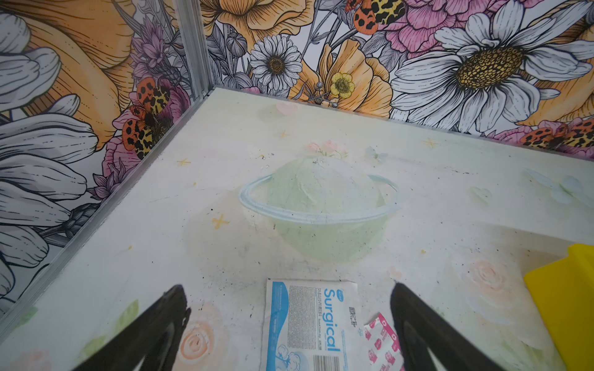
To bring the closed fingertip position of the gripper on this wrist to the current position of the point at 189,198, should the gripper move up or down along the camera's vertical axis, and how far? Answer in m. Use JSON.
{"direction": "up", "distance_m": 0.023}

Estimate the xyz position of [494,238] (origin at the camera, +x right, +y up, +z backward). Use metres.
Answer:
(0.318, -0.086, -0.324)

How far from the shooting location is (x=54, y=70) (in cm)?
25.3

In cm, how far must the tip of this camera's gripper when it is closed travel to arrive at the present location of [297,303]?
16.8

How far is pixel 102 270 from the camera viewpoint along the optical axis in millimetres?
247

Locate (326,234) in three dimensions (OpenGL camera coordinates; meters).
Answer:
(0.053, -0.076, -0.303)

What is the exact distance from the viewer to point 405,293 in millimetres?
86

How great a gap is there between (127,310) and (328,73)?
0.530 meters

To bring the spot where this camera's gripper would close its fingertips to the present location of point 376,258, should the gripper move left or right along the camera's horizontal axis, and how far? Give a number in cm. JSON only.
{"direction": "right", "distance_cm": 12.0}

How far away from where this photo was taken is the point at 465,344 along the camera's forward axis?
62 mm

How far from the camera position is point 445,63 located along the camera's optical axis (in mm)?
435

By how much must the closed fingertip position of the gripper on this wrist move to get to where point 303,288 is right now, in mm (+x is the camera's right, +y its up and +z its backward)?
(16, -72, -155)

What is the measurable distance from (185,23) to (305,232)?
48.2 centimetres

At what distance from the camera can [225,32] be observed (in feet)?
1.574

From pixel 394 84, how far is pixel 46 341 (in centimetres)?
66.0

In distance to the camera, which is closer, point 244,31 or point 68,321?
point 68,321

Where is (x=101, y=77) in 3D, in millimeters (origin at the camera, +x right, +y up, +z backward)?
(-280, 141, -310)

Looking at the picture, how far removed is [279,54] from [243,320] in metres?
0.495

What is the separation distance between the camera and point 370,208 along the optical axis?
338 millimetres

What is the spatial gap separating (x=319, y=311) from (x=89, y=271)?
0.273m

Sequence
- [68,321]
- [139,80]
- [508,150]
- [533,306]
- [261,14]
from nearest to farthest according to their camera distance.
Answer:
[68,321] < [533,306] < [139,80] < [261,14] < [508,150]

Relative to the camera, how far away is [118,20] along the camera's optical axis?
0.318 meters

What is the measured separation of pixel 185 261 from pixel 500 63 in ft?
2.149

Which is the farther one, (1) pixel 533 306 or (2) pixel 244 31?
(2) pixel 244 31

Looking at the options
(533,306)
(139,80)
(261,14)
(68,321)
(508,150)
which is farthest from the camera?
(508,150)

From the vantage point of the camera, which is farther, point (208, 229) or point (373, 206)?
point (373, 206)

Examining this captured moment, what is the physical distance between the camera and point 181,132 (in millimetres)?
411
